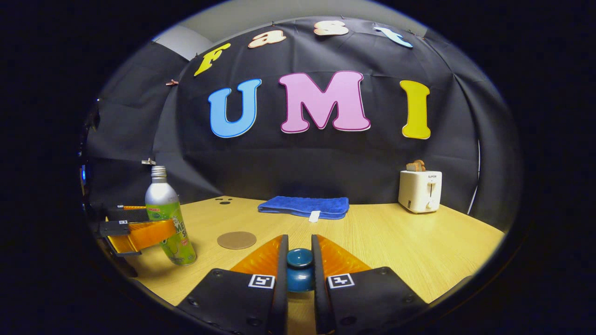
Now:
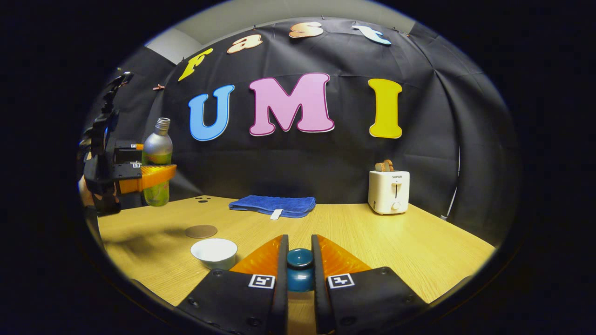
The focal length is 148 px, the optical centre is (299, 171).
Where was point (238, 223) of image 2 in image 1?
[275, 228]
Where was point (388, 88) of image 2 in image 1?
[418, 90]
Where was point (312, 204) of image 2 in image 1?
[347, 205]
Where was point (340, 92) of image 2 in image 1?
[373, 91]
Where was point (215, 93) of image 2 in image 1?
[239, 87]
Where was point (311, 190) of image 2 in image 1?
[342, 190]
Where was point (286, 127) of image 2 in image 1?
[321, 125]
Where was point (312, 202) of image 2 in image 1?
[346, 202]
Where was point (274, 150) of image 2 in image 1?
[307, 148]
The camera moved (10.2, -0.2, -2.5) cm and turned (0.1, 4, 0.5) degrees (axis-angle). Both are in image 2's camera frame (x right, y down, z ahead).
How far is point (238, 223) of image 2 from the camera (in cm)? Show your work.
Match in image 1: (275, 228)
Lens distortion: too large to triangulate
Depth by eye ≈ 42.3 cm
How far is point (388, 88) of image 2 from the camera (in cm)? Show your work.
Match in image 1: (418, 90)
Lens distortion: too large to triangulate
Depth by eye ≈ 46.2 cm
